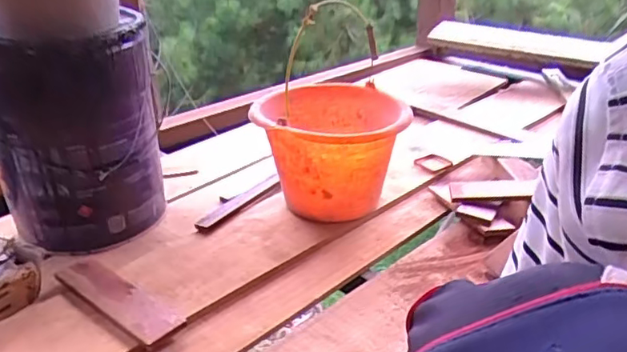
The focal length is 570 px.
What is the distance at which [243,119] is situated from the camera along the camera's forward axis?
139.0 centimetres

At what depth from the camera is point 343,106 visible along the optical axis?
1113 mm

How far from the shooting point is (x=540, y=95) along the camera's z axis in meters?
1.487

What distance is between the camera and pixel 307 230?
101.4 centimetres

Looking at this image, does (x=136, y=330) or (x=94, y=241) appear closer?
(x=136, y=330)

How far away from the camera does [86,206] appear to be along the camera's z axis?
3.049 ft

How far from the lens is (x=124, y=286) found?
861 millimetres

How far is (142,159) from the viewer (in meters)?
0.942

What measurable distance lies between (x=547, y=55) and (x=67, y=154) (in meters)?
1.285

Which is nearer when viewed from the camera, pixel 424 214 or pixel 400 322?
pixel 400 322

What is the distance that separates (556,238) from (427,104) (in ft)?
4.176

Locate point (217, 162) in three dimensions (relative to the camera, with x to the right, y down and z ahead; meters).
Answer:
(-0.218, -0.032, 1.308)

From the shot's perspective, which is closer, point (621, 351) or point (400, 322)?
point (621, 351)

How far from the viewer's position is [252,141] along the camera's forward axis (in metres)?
1.378

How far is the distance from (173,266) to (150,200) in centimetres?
15.3

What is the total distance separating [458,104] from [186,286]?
3.032 ft

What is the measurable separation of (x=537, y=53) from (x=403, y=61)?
1.225 feet

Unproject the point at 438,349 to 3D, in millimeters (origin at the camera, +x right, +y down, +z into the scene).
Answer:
(40, 56, 182)

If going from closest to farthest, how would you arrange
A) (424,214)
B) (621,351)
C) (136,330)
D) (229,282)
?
1. (621,351)
2. (136,330)
3. (229,282)
4. (424,214)

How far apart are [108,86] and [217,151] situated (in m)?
0.484

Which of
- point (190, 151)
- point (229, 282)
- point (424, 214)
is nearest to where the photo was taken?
point (229, 282)

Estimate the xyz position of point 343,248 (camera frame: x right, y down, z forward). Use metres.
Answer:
(0.052, 0.123, 0.969)

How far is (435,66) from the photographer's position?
160.6 centimetres
